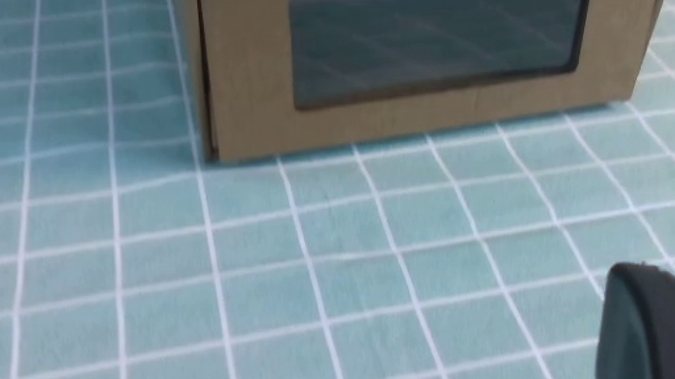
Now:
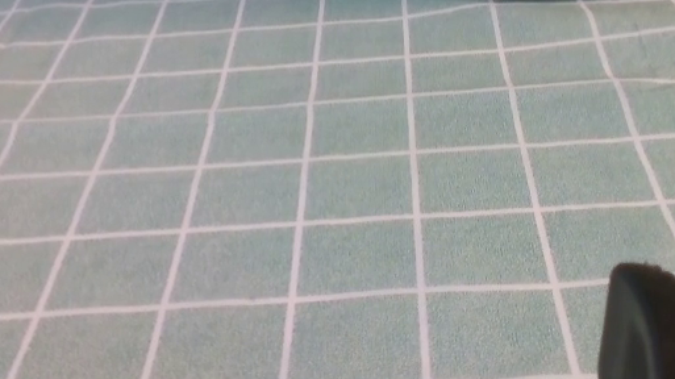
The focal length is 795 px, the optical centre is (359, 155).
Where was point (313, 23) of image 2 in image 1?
[18, 202]
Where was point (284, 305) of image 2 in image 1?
out of view
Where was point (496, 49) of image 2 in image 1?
[204, 226]
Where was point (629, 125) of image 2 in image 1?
[319, 309]
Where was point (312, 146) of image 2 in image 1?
[19, 365]
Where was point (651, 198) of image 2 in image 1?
out of view
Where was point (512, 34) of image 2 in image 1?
[219, 209]
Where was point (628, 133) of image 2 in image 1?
[318, 318]
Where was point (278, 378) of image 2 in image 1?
out of view
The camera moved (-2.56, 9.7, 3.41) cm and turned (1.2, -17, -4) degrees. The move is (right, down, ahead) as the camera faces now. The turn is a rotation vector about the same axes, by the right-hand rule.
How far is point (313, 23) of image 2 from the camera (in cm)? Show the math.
Same point in image 1: (18, 202)
Lens distortion: small
Without the rotation = (18, 202) rotated by (-1.2, 17, 4) degrees = (269, 200)
Disparity in y = 200 - 23 = 177 px
Pixels from centre = 200 - 155 = 45 px
Depth = (focal length * move down - pixels from centre * move ahead) / disparity = (795 * 9.7 - 45 * 3.41) / 177 = (7711.5 - 153.45) / 177 = 7558.05 / 177 = 42.7 cm
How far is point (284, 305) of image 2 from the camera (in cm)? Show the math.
Same point in image 1: out of view, so can't triangulate
Depth: about 28.0 cm
